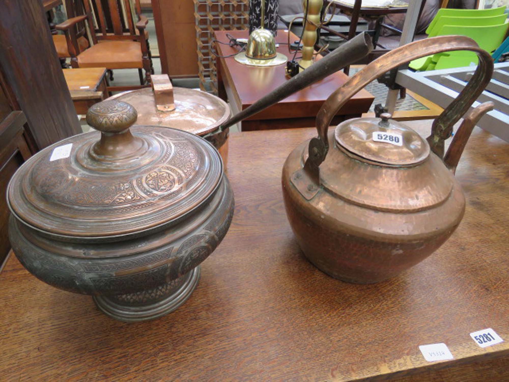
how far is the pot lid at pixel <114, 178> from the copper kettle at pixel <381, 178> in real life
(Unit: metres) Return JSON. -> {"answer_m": 0.330}
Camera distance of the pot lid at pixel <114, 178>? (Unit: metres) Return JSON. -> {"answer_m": 0.483}
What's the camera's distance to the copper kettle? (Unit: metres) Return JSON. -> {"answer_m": 0.538}
